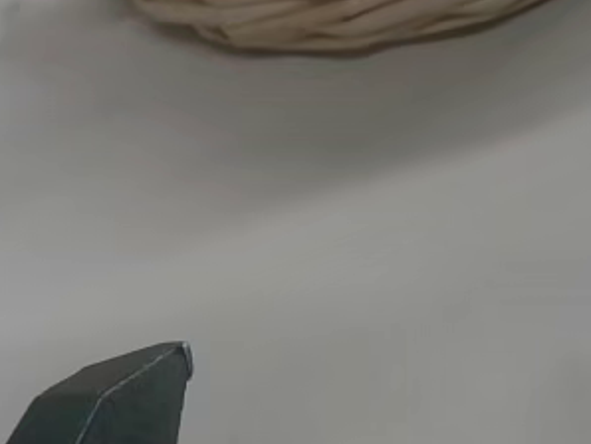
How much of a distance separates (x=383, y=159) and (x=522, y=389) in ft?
0.256

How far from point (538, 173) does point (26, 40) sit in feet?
0.615

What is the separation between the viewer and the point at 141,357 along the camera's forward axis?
93 mm

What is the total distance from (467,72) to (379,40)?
0.090 feet

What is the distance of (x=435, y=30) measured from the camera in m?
0.222

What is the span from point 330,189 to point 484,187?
0.127ft

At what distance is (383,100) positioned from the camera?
21.7 centimetres

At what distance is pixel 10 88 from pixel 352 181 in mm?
132

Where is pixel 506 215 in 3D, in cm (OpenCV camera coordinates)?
(4.9, -0.2, 17.9)

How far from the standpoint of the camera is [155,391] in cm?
8.9

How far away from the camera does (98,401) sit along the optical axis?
74 millimetres

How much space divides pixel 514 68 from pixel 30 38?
6.64 inches

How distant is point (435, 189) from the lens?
19.0 centimetres

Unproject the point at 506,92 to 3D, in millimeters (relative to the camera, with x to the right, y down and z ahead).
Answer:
(56, -34, 206)

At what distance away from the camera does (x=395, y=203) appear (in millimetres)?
191

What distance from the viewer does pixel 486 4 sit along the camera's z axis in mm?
216

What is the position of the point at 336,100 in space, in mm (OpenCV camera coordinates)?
(12, -33, 222)

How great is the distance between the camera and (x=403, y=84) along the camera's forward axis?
0.219 m
